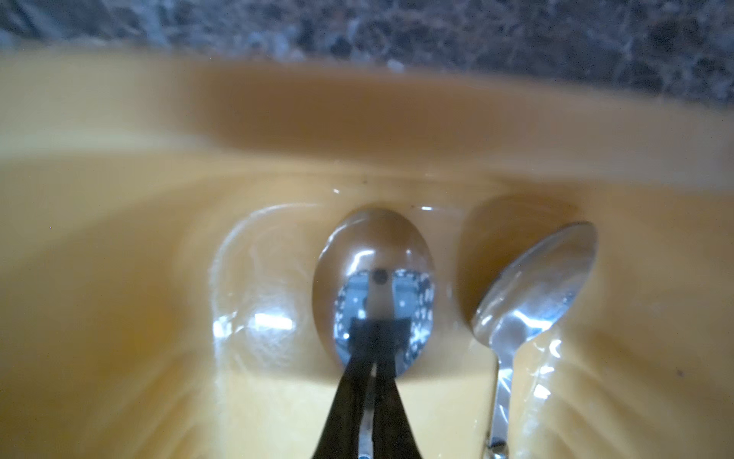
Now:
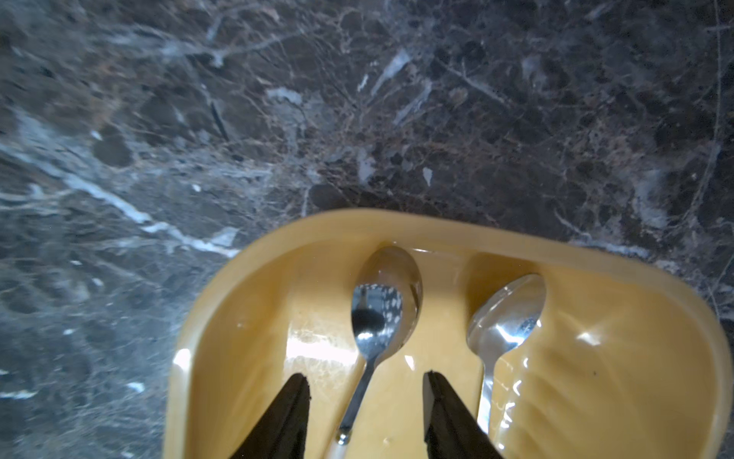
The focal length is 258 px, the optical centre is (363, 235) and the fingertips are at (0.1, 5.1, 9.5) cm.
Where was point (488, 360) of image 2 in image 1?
[504, 352]
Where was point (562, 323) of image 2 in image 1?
[617, 290]
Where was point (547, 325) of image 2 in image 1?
[594, 294]
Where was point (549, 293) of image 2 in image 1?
[599, 248]
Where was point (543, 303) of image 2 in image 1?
[590, 266]
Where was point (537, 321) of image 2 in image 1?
[578, 292]
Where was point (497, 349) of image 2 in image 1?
[515, 338]
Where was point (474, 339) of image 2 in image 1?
[485, 327]
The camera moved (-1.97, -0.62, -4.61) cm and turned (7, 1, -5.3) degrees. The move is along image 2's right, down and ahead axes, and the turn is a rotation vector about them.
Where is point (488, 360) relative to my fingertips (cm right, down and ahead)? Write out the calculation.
In image 1: (504, 352)
Lens distortion: small
Corrected for the turn = (504, 352) rotated by (-7, -1, 5.3) degrees = (494, 405)
Shift in y = 405 − 360 = 45 px
Pixels from centre = 405 − 235 = 170 px
Depth = (focal length × move down − pixels from centre × move ahead) ÷ shift = (258 × (-0.62) − 170 × (-4.61)) ÷ 45 = (-159.96 − (-783.7)) ÷ 45 = 623.74 ÷ 45 = 13.9 cm
Right of the camera ≈ 6.8 cm
Down from the camera ≈ 6.3 cm
From the fingertips = (right, down, depth) − fingertips = (6.8, 6.3, 13.9) − (0.1, 5.1, 9.5) = (6.7, 1.2, 4.4) cm
Between the fingers? no
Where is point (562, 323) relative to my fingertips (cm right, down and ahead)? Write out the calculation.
In image 1: (617, 290)
Lens distortion: small
Corrected for the turn = (617, 290) rotated by (-7, -1, 5.3) degrees = (610, 347)
Shift in x = 610 − 562 = 48 px
Pixels from centre = 610 − 363 = 247 px
Depth = (focal length × move right − pixels from centre × move ahead) ÷ shift = (258 × (-1.97) − 247 × (-4.61)) ÷ 48 = (-508.26 − (-1138.67)) ÷ 48 = 630.41 ÷ 48 = 13.1 cm
Right of the camera ≈ 10.1 cm
Down from the camera ≈ 4.2 cm
From the fingertips = (right, down, depth) − fingertips = (10.1, 4.2, 13.1) − (0.1, 5.1, 9.5) = (10.0, -0.9, 3.6) cm
Between the fingers? no
